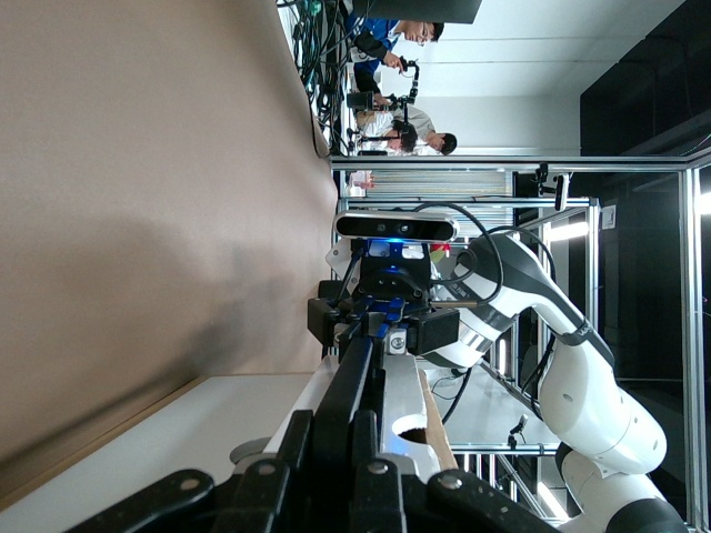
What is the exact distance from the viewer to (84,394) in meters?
0.247

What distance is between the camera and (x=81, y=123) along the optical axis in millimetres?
240

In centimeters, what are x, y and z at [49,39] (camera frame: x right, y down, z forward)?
(-15.7, -11.8, 21.7)

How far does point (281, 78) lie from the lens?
722mm

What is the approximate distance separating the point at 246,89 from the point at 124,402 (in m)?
0.394

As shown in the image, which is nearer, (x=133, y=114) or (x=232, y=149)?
(x=133, y=114)

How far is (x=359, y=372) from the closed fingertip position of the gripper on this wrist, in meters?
0.027

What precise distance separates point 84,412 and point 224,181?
28.1cm

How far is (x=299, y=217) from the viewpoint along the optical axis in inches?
34.77

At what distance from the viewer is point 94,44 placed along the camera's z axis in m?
0.251

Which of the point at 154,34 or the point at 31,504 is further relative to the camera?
the point at 154,34

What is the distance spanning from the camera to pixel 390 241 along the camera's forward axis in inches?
13.83

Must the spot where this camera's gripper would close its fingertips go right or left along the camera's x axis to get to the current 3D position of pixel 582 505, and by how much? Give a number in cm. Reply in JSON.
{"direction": "right", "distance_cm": 36.2}

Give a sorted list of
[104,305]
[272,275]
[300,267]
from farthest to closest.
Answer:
[300,267] > [272,275] > [104,305]

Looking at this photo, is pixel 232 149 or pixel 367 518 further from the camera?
pixel 232 149

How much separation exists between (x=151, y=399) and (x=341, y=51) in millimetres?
1070

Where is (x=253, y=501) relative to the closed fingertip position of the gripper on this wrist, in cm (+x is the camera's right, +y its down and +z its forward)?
(-1.4, -1.0, -6.8)

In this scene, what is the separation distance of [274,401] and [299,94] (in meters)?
0.727

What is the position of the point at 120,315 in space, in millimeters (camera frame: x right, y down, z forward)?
(-156, 29, 280)

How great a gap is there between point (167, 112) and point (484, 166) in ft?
3.923

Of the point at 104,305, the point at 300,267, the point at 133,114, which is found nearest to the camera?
the point at 104,305

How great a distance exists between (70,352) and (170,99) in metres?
0.210

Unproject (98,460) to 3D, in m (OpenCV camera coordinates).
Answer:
(-0.144, 0.105, 0.236)

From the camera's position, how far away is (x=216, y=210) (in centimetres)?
44.0

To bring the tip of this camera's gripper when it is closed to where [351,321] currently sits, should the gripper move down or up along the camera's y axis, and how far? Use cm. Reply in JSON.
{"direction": "up", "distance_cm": 2.8}

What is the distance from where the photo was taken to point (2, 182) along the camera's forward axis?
191 mm

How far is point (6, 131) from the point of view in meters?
0.193
